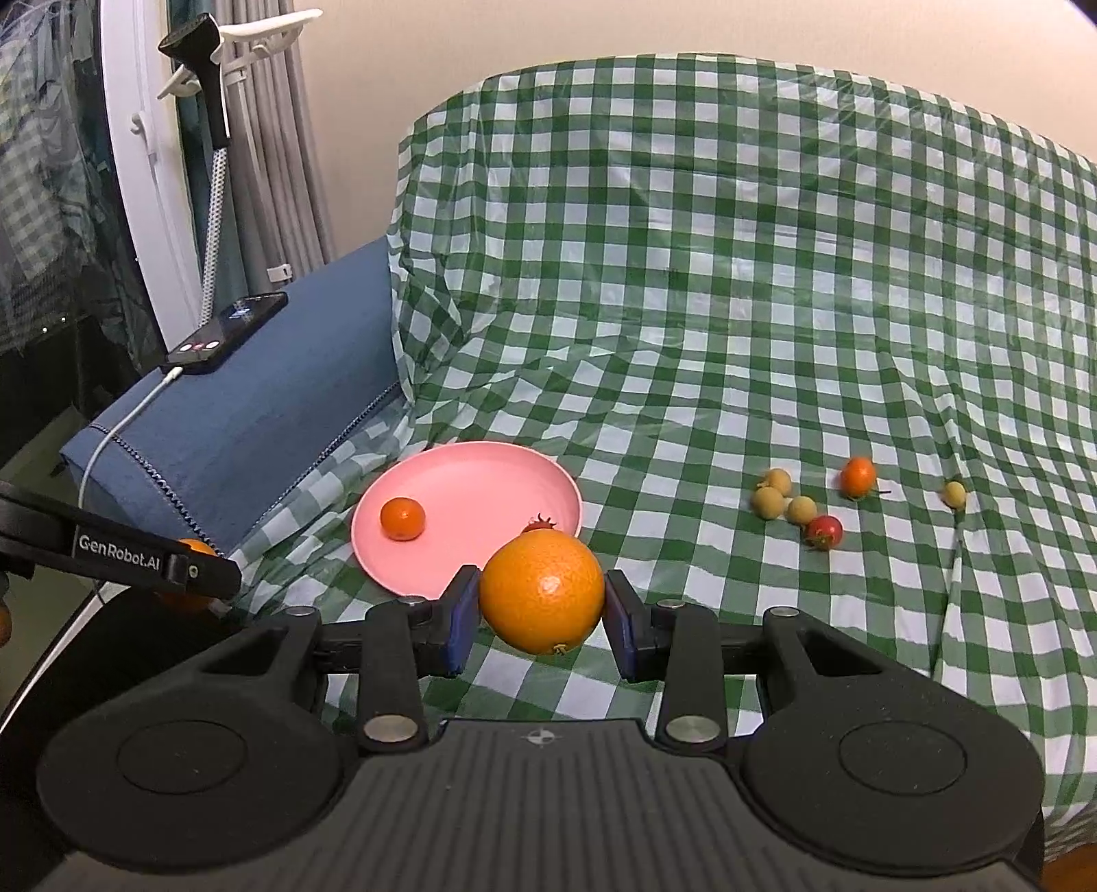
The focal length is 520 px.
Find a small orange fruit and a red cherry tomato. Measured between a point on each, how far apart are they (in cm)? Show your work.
Small orange fruit: pixel (402, 515), depth ≈ 41.7 cm
Red cherry tomato: pixel (824, 531), depth ≈ 38.5 cm
Difference in the image plane ≈ 35.6 cm
Depth difference = 41.7 - 38.5 = 3.2 cm
Straight-line distance = √(difference in the image plane² + depth difference²) = √(35.6² + 3.2²) = 35.7 cm
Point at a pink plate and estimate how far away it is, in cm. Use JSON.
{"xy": [481, 490], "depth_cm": 47.6}
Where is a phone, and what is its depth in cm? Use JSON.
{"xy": [207, 348], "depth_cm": 40.0}
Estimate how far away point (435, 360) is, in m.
0.657
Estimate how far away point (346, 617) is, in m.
0.365
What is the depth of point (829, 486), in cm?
45.7
